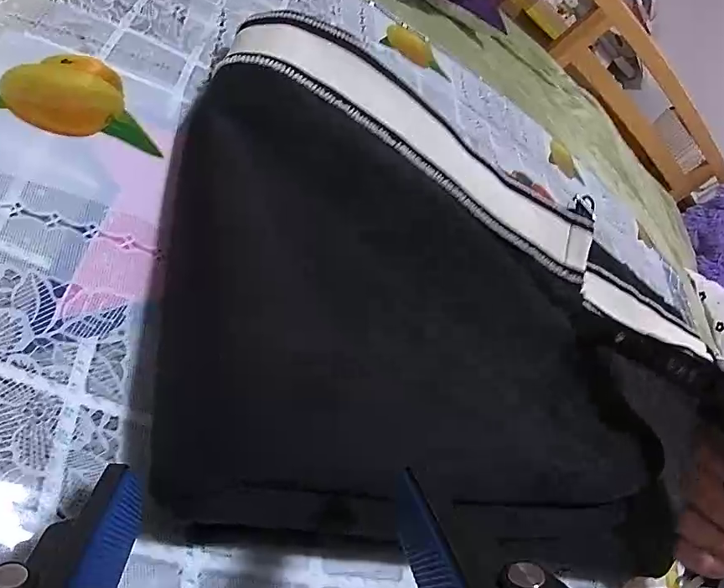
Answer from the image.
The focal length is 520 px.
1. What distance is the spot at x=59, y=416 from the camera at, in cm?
about 12.0cm
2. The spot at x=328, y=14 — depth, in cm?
about 37.6cm
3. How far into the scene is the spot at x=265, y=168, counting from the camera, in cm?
about 19.7cm
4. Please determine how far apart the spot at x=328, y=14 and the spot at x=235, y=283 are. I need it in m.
about 0.314m
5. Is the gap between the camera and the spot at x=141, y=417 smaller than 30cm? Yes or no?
yes
